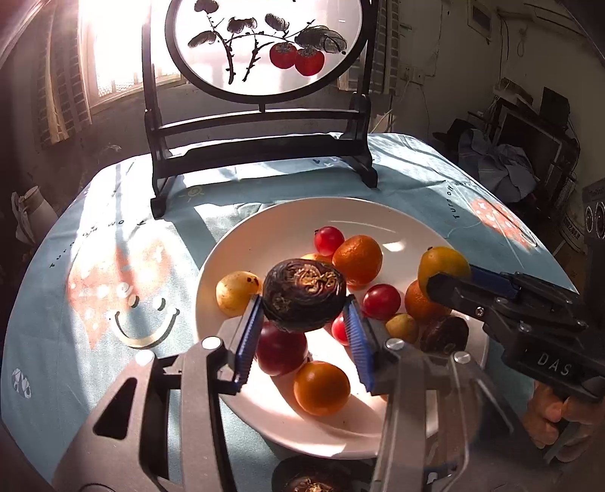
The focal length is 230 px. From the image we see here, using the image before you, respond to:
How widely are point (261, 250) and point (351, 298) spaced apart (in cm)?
13.5

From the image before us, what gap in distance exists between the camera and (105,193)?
12.70 inches

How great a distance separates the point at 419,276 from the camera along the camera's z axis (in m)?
0.139

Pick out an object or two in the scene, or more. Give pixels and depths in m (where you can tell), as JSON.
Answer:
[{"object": "white plate", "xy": [235, 242], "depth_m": 0.216}, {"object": "dark water chestnut", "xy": [304, 295]}]

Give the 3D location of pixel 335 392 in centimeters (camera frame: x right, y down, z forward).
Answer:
(2.0, 9.0, 11.6)

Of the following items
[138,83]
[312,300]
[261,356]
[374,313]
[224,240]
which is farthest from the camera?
[138,83]

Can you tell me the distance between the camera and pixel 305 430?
0.108 meters

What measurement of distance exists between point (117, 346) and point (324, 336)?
189 millimetres

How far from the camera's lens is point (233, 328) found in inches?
3.55

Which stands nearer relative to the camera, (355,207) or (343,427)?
(343,427)

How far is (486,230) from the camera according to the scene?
28.4 cm

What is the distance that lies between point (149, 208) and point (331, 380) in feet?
1.095

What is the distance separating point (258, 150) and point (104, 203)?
0.977 ft

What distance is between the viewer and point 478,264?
234 mm

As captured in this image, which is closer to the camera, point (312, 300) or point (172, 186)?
point (312, 300)

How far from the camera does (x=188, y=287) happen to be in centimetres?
20.4

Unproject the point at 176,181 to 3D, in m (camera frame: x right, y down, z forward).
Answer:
(-0.226, -0.106, 0.364)

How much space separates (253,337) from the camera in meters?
0.093
